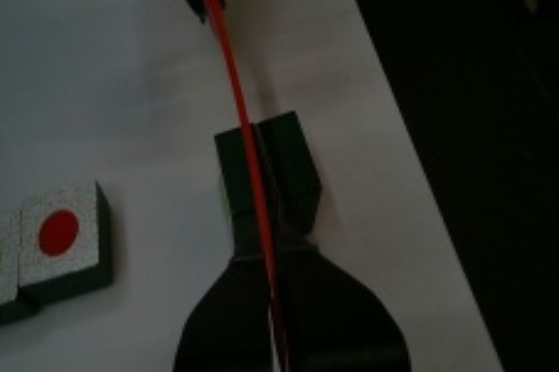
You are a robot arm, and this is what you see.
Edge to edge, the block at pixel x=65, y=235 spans four centimetres.
